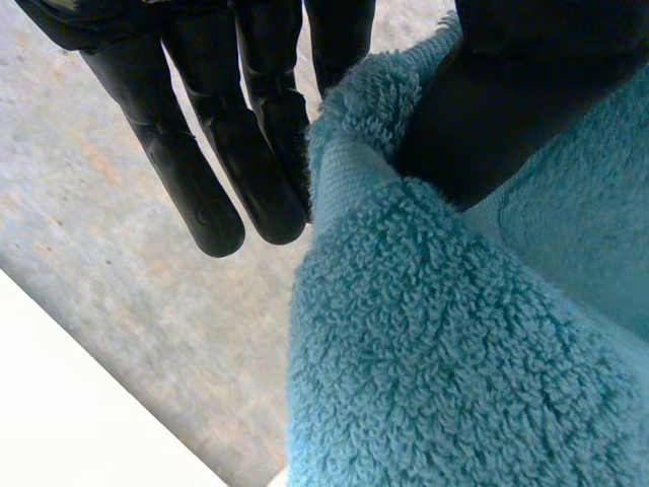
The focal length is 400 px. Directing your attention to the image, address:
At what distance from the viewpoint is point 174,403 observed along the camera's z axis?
0.674 m

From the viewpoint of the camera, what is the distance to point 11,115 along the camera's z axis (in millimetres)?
595

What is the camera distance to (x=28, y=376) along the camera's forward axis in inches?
21.26

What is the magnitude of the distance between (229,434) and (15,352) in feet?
1.153

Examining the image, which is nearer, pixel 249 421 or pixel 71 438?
pixel 71 438

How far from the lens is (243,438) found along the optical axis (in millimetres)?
698

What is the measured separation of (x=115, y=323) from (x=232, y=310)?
19.0 centimetres

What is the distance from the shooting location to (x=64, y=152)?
611mm

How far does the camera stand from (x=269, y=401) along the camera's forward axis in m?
0.698

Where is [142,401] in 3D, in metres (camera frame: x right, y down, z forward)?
(-0.308, 0.260, 0.665)

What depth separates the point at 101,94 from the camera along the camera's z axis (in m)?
0.610

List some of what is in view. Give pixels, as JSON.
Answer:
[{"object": "towel", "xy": [426, 336]}]

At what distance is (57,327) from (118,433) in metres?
0.192

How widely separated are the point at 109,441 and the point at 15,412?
4.97 inches

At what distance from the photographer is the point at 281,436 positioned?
71.1 cm

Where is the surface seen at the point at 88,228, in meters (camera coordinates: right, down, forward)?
(-0.376, -0.029, 0.627)

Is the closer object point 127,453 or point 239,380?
point 127,453
